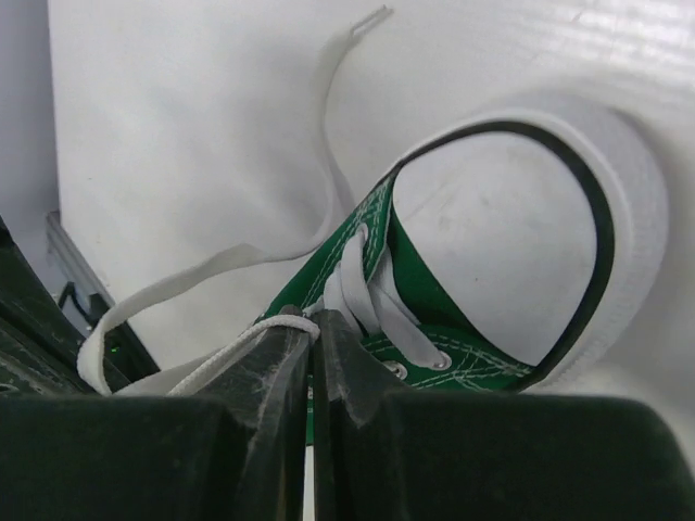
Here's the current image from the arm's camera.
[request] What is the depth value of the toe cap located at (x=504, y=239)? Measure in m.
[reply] 0.128 m
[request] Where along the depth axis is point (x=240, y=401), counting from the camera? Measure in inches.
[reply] 3.0 in
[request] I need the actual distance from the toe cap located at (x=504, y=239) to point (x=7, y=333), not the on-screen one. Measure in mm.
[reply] 141 mm
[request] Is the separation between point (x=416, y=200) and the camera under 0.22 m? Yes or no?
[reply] Yes
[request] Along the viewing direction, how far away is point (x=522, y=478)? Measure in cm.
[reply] 3.1 cm
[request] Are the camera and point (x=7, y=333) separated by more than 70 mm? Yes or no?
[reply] Yes
